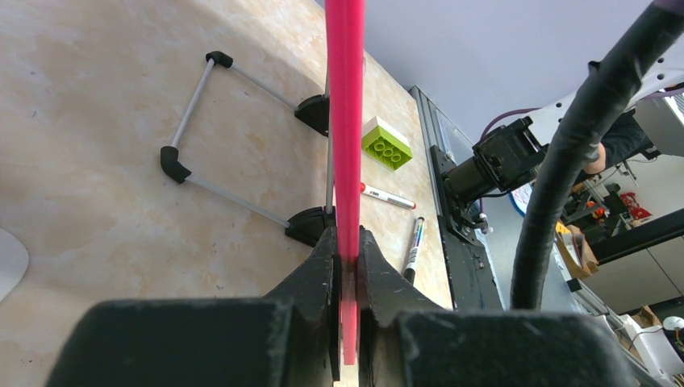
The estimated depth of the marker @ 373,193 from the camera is 391 mm.
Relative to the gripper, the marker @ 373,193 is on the right.
